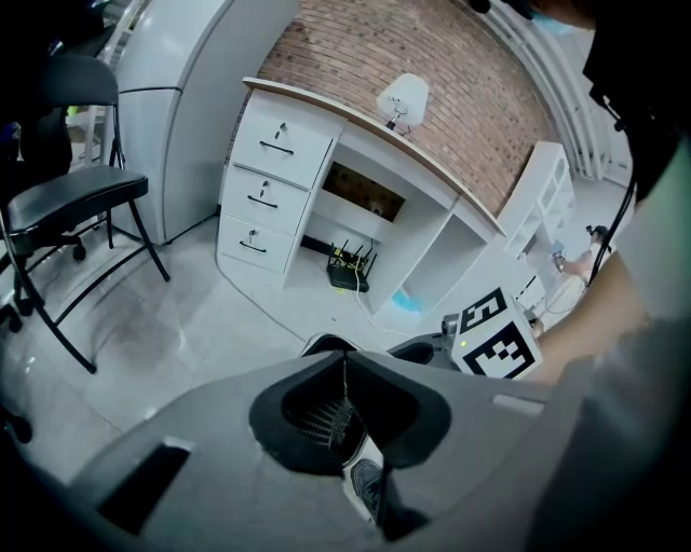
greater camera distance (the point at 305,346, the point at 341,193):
The point at 341,193.
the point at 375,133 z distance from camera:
41.7 cm.
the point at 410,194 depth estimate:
93.1 cm.
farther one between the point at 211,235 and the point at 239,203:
The point at 211,235.
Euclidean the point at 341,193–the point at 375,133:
62.7 cm.
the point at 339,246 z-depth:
116.7 cm.
